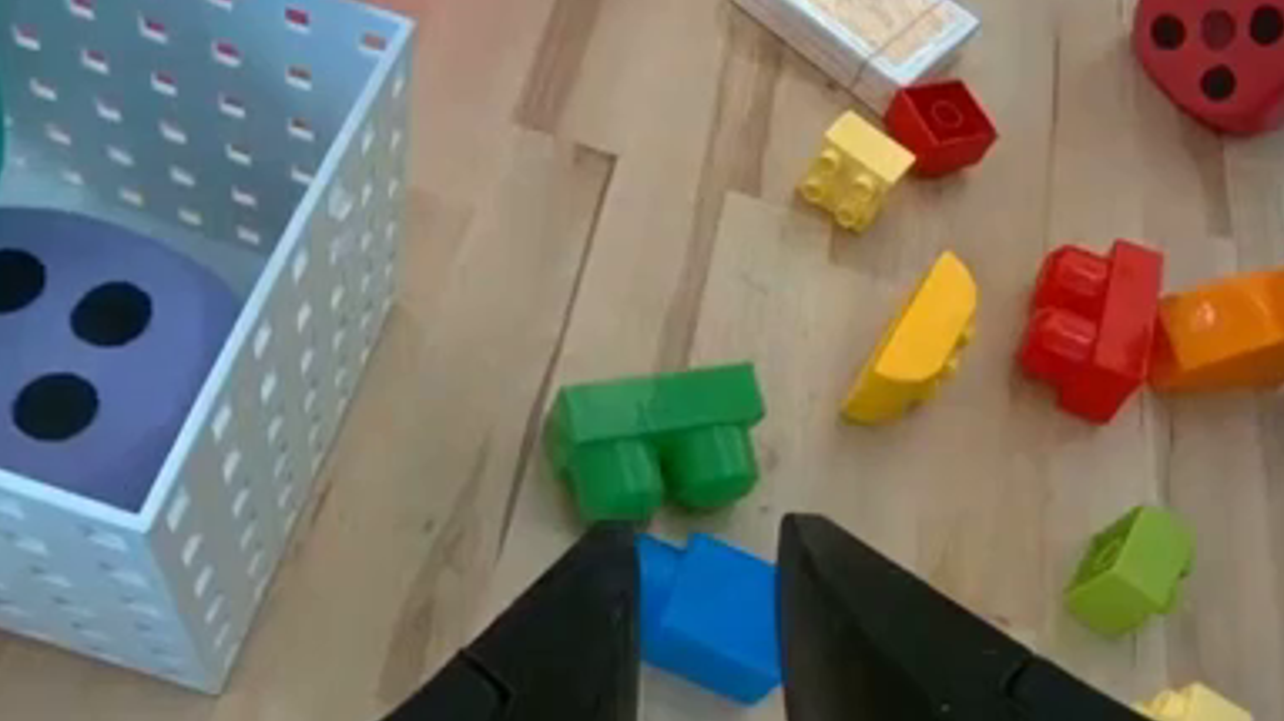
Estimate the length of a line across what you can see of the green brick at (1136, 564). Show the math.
True size ≈ 4.3 cm
Edge pixels: (1103, 631), (1163, 511)
Size in pixels = √((1163 - 1103)² + (631 - 511)²) = 134 px
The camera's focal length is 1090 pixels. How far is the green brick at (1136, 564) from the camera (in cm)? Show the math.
Depth = focal length × true size / size in pixels = 1090 × 4.3 / 134 = 35.0 cm
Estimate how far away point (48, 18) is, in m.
0.290
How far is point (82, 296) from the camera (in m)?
0.251
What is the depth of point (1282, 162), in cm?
50.3
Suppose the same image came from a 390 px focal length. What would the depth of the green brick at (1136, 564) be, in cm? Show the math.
Depth = focal length × true size / size in pixels = 390 × 4.3 / 134 = 12.5 cm
